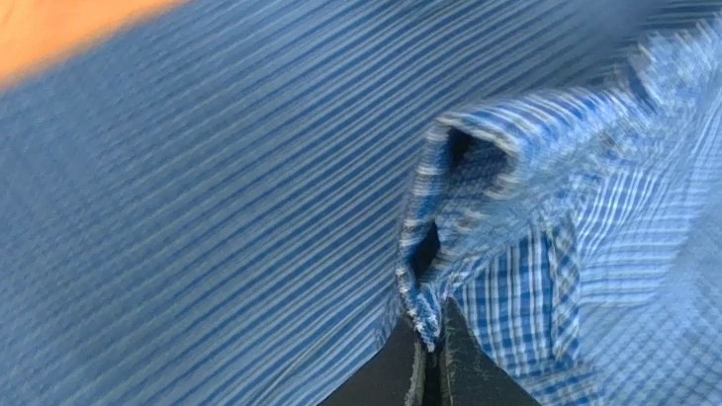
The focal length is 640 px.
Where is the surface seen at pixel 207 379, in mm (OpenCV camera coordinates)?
(-65, 76, 279)

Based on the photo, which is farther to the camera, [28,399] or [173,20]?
[173,20]

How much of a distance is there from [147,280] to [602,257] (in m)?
0.225

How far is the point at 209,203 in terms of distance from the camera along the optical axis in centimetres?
28.9

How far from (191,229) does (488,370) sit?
0.691 ft

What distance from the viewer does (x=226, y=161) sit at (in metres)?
0.294

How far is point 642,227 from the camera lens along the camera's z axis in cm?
34.4

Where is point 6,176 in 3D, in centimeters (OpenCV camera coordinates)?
(-13.7, -1.0, 26.8)

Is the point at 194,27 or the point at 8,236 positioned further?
the point at 194,27

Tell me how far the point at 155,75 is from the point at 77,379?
0.425 feet

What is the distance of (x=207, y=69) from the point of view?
0.296 meters

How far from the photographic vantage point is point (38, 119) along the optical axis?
0.274 metres

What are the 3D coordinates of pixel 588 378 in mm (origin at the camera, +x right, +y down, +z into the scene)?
(123, 95, 330)

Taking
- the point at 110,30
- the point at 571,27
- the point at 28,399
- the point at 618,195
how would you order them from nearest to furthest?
1. the point at 28,399
2. the point at 110,30
3. the point at 618,195
4. the point at 571,27

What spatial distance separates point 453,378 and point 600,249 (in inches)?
10.44

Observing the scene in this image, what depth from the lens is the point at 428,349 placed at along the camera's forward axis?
106 millimetres

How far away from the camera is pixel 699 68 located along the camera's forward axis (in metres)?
0.361

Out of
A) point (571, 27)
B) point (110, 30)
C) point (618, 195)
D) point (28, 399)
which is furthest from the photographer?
point (571, 27)

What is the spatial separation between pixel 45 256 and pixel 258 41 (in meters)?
0.128

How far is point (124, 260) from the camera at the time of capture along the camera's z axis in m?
0.276

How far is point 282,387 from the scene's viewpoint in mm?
288

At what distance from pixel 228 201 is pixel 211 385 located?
0.080 meters

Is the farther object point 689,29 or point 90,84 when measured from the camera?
point 689,29
